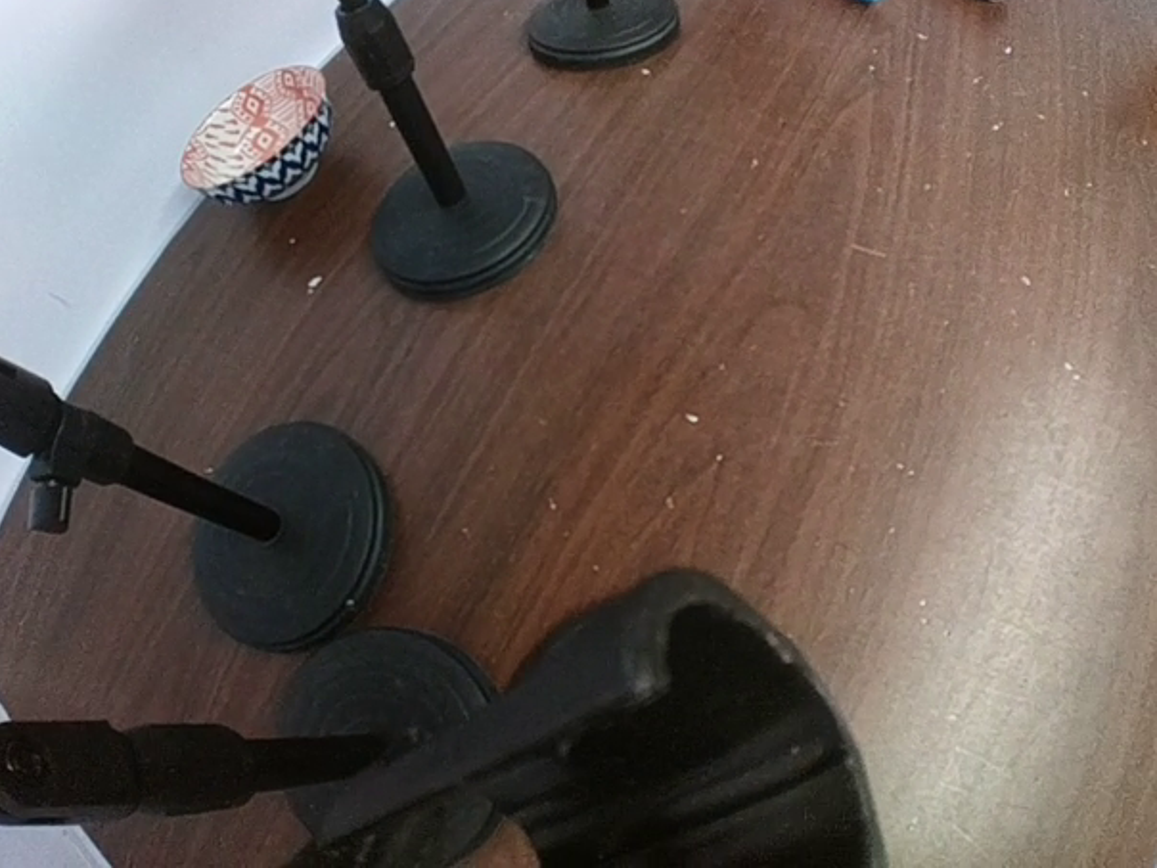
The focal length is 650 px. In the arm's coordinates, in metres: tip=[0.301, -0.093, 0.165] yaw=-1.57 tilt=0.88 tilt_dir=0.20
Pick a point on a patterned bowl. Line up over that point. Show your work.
Patterned bowl: at (282, 150)
Where the gripper would land: (660, 727)
Offset right in the image ≈ -0.200 m
Offset up in the image ≈ 0.303 m
Image right, in the arm's axes = (cos(yaw), sin(yaw)) = (cos(-1.57), sin(-1.57)) = (0.001, -1.000)
Image up, in the arm's axes = (-sin(yaw), cos(yaw)) = (1.000, 0.001)
Move = offset right × image right + offset up × image up = -0.200 × (0.001, -1.000) + 0.303 × (1.000, 0.001) = (0.303, 0.200) m
Goal = tip + move = (0.301, -0.093) + (0.303, 0.200) = (0.604, 0.107) m
Length of the move = √(0.303² + 0.200²) = 0.363 m
Lined up to begin with (within 0.02 m)? 0.363 ≥ 0.02, so no
